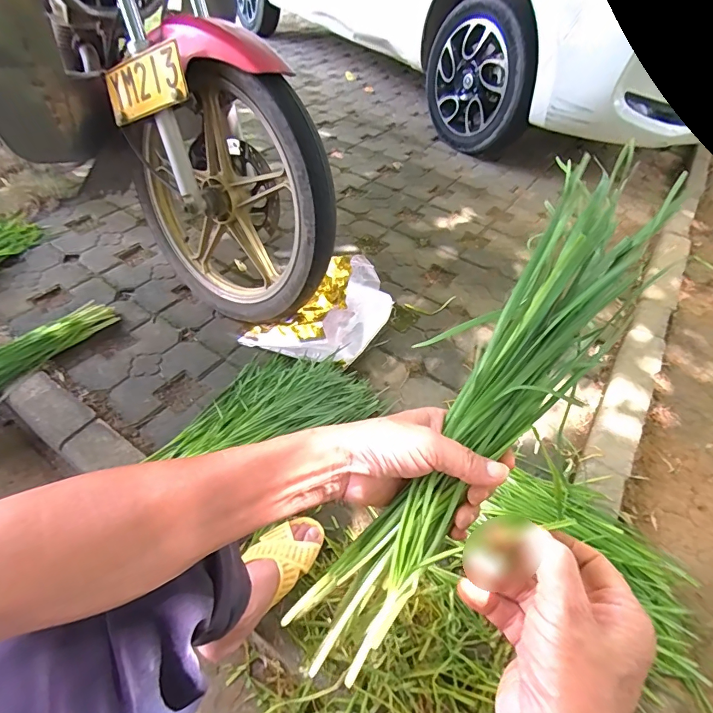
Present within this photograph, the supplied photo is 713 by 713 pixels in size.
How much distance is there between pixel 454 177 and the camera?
1680mm

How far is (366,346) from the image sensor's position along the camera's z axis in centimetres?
103.3

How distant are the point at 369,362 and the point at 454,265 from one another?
0.506m

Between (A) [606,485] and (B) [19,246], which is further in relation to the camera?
(B) [19,246]

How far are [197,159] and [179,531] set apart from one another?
3.035 feet

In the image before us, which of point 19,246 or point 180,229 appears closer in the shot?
point 180,229

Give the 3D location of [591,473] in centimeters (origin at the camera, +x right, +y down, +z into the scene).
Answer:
(45.2, 22.4, 82.5)

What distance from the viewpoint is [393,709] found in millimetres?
571

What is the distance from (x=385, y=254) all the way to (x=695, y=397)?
0.871m

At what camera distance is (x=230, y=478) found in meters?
0.270

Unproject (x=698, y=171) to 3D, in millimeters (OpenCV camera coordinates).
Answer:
(1454, -785, 1826)

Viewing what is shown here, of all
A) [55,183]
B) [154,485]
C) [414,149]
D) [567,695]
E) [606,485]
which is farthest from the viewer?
[414,149]

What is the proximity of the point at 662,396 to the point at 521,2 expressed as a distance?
1.344 meters

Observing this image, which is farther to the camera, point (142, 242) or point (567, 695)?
point (142, 242)

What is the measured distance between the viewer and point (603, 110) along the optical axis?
54.66 inches

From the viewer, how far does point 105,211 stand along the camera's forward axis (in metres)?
1.351

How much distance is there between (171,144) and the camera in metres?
0.813

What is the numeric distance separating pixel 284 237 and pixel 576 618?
1.278m

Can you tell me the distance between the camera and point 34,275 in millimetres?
1134

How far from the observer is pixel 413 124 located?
204.1 cm

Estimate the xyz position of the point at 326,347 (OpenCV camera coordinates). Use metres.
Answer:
(-0.068, -0.020, 0.968)

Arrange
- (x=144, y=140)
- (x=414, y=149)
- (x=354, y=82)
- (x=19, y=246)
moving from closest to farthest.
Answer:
1. (x=144, y=140)
2. (x=19, y=246)
3. (x=414, y=149)
4. (x=354, y=82)

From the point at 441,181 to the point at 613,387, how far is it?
1.028 m
